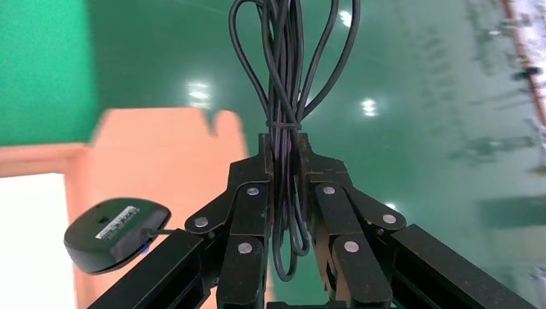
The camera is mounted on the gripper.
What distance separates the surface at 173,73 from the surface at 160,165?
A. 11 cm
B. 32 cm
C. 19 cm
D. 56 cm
C. 19 cm
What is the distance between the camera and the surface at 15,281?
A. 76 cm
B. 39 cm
B. 39 cm
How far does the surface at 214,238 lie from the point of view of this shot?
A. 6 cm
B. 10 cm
B. 10 cm
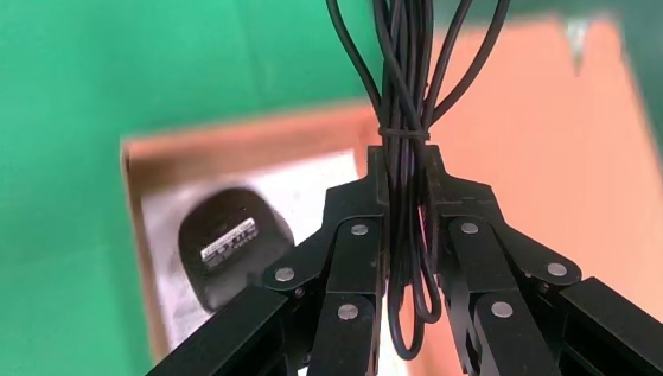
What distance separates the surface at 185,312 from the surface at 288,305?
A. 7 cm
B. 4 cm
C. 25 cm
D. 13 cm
C. 25 cm
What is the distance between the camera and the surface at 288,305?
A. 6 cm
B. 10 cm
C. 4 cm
B. 10 cm
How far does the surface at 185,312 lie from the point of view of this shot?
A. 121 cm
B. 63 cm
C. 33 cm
C. 33 cm
